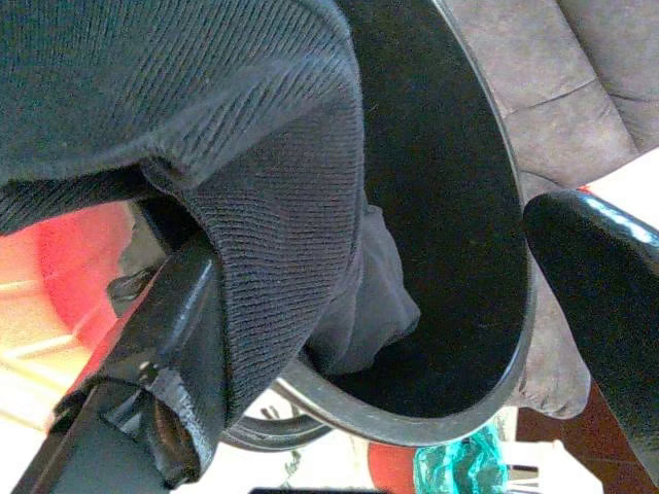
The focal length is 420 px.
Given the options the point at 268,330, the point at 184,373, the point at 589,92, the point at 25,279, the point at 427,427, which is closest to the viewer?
the point at 184,373

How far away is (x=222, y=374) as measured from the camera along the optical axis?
73 mm

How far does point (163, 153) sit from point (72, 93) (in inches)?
1.18

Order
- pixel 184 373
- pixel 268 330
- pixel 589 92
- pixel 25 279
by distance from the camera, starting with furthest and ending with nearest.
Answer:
pixel 589 92, pixel 25 279, pixel 268 330, pixel 184 373

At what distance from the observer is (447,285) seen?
0.346m

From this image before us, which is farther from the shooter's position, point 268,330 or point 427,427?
point 427,427

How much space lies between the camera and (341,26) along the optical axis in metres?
0.088

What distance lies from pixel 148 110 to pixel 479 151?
331mm

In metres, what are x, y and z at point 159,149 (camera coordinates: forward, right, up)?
(0.062, -0.026, 0.014)

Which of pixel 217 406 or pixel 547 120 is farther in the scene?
pixel 547 120

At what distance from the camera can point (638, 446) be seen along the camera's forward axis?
73mm

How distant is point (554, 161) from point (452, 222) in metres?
0.742

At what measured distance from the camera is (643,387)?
68 millimetres

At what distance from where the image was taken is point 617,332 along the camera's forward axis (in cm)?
7.4

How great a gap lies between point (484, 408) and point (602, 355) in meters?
0.167

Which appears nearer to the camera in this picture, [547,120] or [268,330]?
[268,330]

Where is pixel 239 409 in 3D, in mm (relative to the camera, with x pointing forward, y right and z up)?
(77, -17, -31)

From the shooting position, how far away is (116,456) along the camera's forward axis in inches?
2.20

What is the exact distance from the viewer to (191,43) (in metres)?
0.072

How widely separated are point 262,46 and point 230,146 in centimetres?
2.1

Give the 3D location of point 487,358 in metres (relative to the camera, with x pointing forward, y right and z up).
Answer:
(0.274, 0.104, -0.077)

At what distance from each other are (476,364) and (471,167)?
0.560ft

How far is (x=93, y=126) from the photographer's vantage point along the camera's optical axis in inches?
2.58
